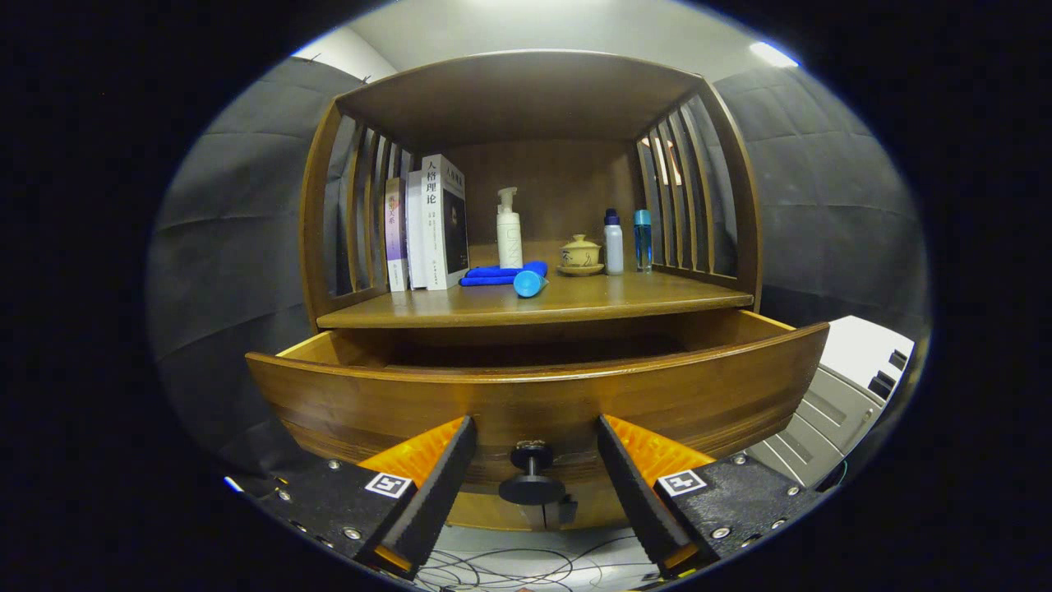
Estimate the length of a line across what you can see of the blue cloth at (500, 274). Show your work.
Real span ≈ 15.1 cm
Opposite edges: (460, 279), (546, 269)
Apparent span = sqrt((546 - 460)^2 + (279 - 269)^2) = 87 px
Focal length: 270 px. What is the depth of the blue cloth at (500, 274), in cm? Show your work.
Distance = focal length * real span / apparent span = 270 * 15.1 / 87 = 46.9 cm
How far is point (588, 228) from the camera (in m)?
0.572
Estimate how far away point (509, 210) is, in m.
0.471
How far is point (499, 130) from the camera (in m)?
0.449
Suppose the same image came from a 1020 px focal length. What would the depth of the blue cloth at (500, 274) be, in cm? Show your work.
Distance = focal length * real span / apparent span = 1020 * 15.1 / 87 = 177.0 cm
